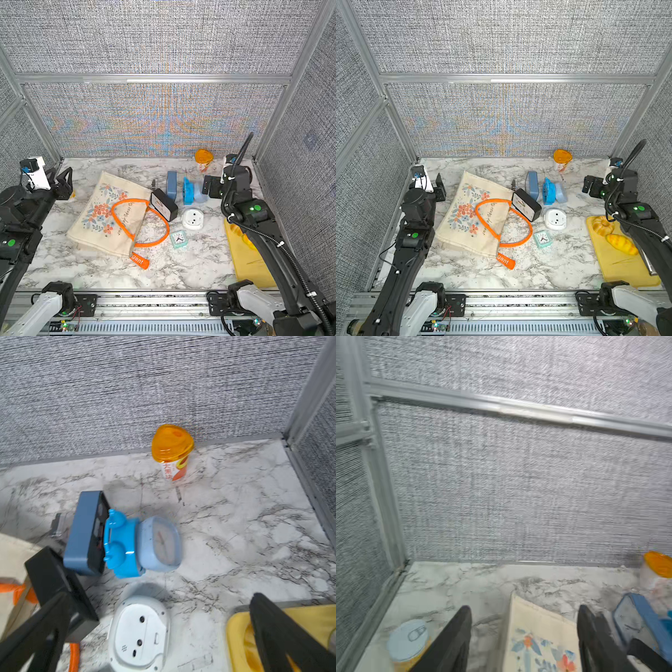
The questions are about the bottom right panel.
Need to align with the can at (410, 641): what's my horizontal and vertical correction?
left by 0.217 metres / down by 0.298 metres
From where this photo was taken, how far away is the can at (410, 641)?
0.369 metres
